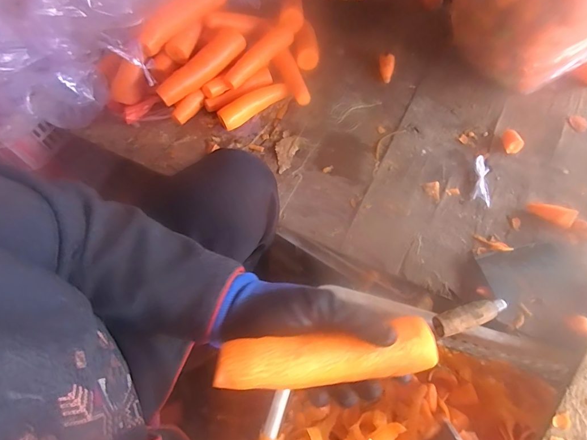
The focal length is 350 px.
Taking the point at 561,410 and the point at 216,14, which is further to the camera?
the point at 216,14

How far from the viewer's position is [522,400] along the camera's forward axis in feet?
1.765

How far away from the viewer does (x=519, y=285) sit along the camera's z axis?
0.499 meters

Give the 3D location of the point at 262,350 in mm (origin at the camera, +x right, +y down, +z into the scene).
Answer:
(-24, 101, 270)

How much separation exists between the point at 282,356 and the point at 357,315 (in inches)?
2.68

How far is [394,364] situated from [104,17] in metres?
0.663

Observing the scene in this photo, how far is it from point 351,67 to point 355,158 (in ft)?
0.762

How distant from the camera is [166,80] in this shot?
0.631 meters

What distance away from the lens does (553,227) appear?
0.534m

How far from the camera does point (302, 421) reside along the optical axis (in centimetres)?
50.7

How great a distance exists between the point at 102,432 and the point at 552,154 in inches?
28.49

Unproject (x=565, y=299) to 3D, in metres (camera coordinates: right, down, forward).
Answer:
(0.381, 0.111, 0.484)

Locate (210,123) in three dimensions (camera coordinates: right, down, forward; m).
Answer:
(-0.161, -0.188, 0.676)

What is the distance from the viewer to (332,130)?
650 mm

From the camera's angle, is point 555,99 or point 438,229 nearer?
point 438,229

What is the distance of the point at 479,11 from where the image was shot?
0.566 meters

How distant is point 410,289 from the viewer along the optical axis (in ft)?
1.713

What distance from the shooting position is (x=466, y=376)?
0.556 meters

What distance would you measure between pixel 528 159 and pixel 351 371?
0.531 metres

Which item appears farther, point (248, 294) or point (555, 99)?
point (555, 99)

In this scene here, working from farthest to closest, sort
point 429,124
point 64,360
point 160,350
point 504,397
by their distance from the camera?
point 429,124 > point 504,397 > point 160,350 > point 64,360

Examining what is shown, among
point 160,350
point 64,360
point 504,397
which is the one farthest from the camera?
point 504,397

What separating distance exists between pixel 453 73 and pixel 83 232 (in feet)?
2.305
